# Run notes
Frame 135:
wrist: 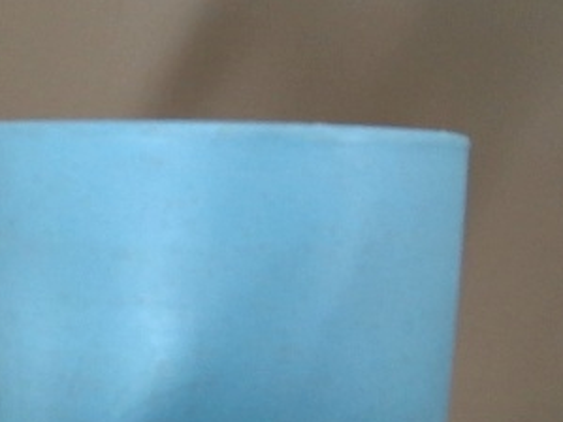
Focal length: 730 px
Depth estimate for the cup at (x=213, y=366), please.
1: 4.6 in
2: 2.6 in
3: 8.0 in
1
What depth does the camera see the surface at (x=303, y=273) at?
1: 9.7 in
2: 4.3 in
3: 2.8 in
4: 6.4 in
2
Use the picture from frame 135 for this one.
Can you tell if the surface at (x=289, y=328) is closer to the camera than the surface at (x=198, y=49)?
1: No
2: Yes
2
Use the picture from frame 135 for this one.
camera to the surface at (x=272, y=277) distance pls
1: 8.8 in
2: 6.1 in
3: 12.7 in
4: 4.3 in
4
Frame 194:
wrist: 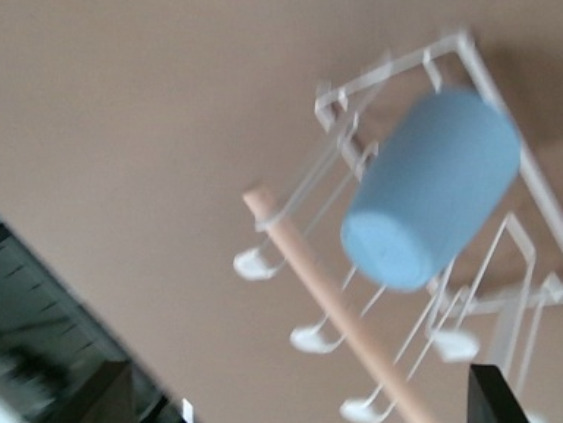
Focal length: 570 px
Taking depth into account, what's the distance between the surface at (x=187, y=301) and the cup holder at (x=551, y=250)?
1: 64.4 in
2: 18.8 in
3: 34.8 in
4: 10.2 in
2
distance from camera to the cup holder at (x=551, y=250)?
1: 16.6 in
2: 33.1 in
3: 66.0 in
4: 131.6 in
1
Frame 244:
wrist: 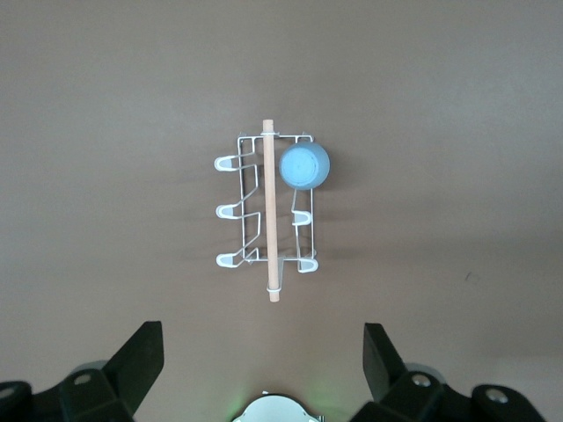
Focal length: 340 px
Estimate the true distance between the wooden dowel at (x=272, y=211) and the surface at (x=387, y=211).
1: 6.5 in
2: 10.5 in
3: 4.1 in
2
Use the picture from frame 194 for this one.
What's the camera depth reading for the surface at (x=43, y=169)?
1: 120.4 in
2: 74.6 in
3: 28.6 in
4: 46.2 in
3
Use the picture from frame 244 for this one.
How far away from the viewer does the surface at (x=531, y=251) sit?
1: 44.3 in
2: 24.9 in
2
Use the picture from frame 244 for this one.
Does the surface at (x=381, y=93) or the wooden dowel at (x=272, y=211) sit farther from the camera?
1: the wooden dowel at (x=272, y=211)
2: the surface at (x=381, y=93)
2
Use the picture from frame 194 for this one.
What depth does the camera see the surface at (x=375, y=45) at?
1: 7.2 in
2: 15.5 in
2
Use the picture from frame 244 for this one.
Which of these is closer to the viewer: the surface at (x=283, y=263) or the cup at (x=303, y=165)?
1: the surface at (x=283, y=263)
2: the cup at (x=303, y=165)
2
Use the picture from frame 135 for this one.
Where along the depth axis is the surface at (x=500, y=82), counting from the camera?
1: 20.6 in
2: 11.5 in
1
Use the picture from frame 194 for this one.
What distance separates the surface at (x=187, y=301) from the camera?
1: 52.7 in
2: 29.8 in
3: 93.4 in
2
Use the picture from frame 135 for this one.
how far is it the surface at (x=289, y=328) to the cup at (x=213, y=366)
0.5 in
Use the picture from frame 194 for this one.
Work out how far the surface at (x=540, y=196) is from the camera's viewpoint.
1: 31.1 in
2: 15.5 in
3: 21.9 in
2
